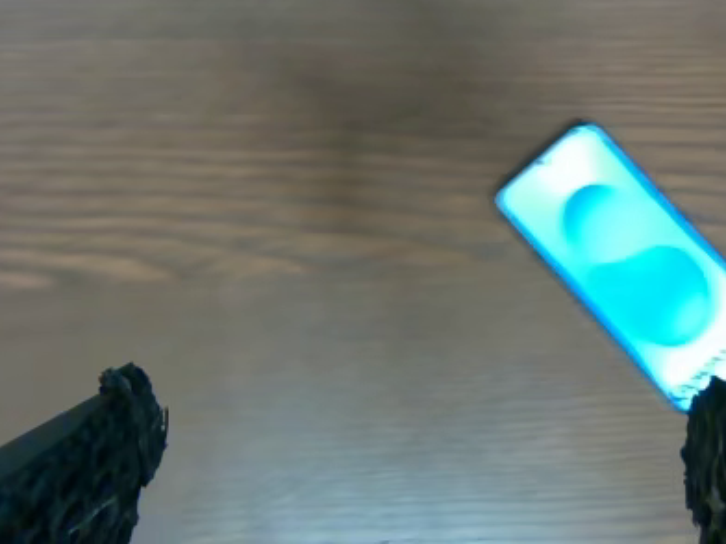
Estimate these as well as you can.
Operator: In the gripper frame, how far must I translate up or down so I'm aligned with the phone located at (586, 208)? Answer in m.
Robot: Shift 0.073 m down.
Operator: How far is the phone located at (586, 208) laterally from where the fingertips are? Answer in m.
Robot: Looks like 0.091 m to the right.
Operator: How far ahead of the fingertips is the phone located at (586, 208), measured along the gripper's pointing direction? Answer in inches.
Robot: That'd be 9.1 in.
